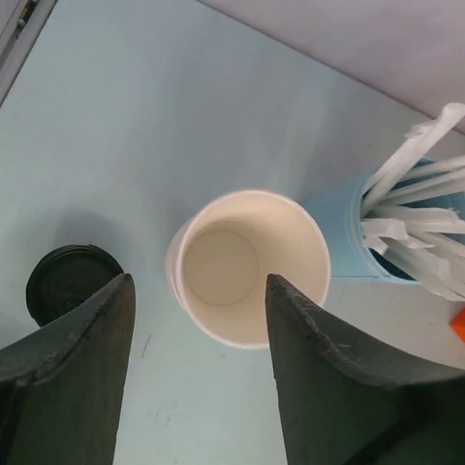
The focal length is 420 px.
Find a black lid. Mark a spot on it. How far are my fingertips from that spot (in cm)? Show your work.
Where the fingertips would meet: pixel (199, 283), depth ~ 14.9 cm
Black lid: pixel (77, 268), depth ~ 40.8 cm
Forward = object depth - fingertip depth = 40.8 - 14.9 = 25.9 cm
Right of the fingertips ~ -12.3 cm
Down from the fingertips ~ 1.6 cm
Total distance = sqrt(forward**2 + right**2 + down**2) = sqrt(25.9**2 + (-12.3)**2 + 1.6**2) = 28.7 cm
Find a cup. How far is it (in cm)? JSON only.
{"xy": [251, 237], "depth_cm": 31.9}
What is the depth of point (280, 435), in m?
0.45
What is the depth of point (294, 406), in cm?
10.0
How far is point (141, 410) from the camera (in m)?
0.43
